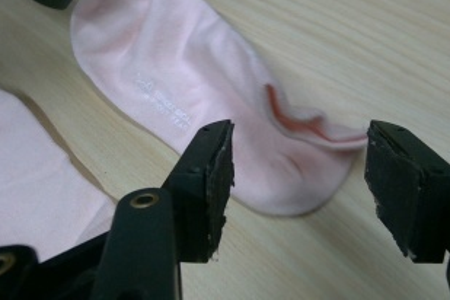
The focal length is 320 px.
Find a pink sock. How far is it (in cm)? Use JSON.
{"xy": [169, 63], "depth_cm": 17.8}
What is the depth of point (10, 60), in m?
0.210
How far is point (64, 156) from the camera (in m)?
0.171
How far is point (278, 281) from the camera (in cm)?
13.1
